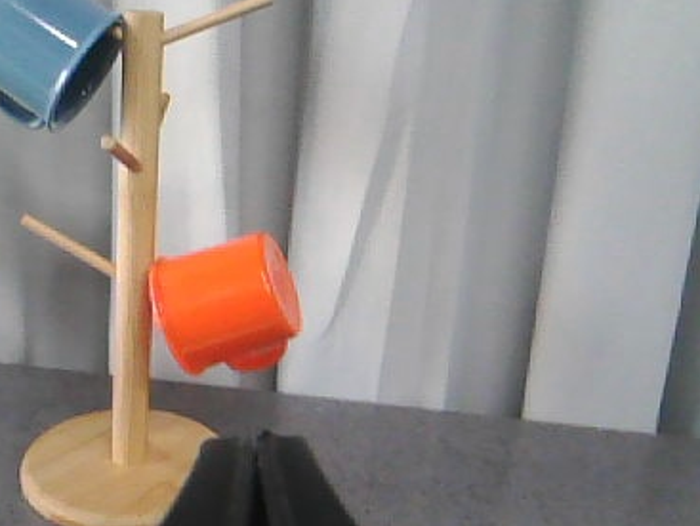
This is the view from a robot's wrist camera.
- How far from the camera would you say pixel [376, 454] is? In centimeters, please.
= 64.6
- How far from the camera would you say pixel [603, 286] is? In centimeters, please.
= 67.2
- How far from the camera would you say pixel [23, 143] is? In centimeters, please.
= 67.1
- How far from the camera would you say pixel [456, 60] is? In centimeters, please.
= 62.3
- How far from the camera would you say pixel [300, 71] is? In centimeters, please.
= 64.7
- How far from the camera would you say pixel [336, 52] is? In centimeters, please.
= 62.2
